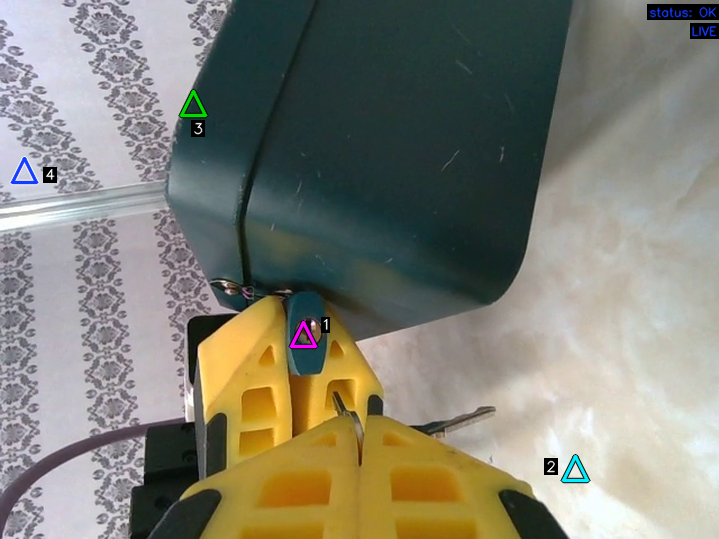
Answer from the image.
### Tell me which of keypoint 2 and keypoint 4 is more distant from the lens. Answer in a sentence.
I think keypoint 4.

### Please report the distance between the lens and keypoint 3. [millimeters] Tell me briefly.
Somewhere near 79 mm.

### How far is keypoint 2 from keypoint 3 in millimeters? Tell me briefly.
196 mm or so.

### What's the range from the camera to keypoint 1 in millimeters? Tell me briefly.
Looks like 131 mm.

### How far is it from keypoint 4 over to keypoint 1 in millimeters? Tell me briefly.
About 780 mm apart.

